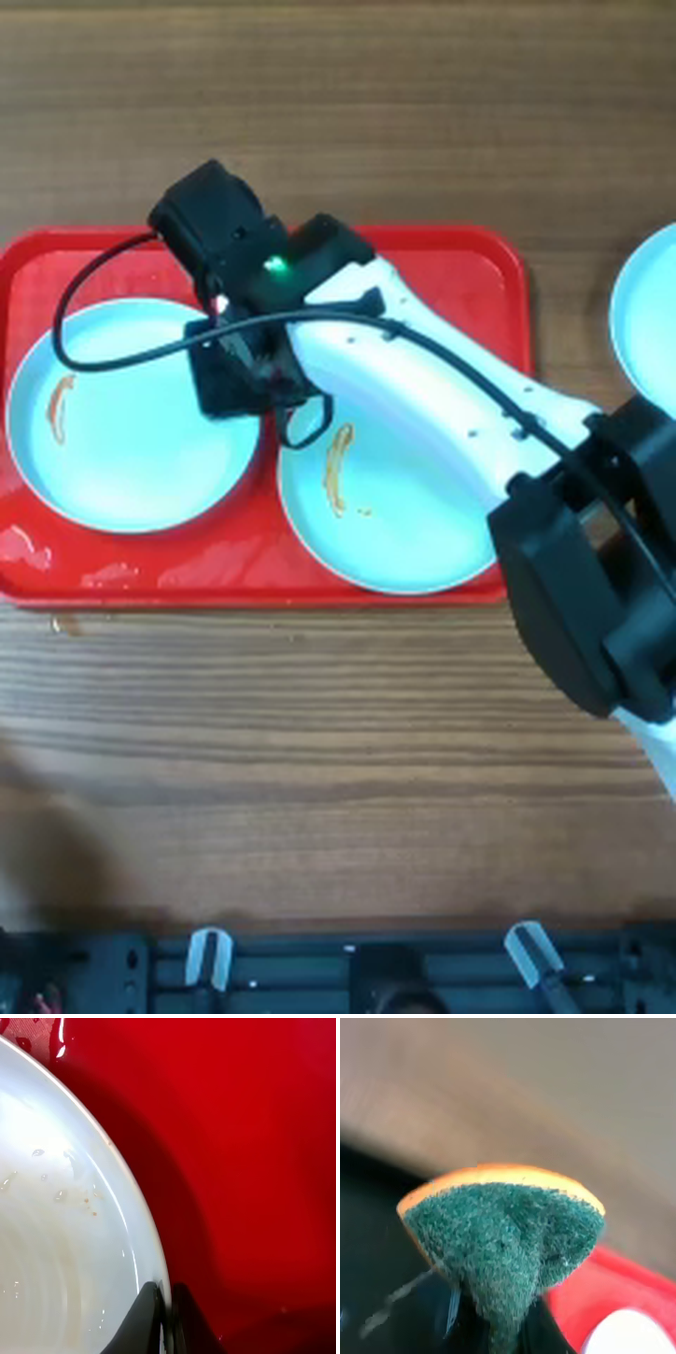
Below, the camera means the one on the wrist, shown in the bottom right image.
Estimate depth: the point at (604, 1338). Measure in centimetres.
Approx. 30.5 centimetres

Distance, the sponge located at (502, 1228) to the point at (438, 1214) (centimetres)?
Approx. 1.7 centimetres

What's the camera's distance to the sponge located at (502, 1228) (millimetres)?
Approx. 77 millimetres

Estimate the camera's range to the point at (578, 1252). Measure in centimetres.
Approx. 8.4 centimetres

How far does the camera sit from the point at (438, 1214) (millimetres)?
Approx. 79 millimetres

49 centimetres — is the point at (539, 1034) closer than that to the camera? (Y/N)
Y

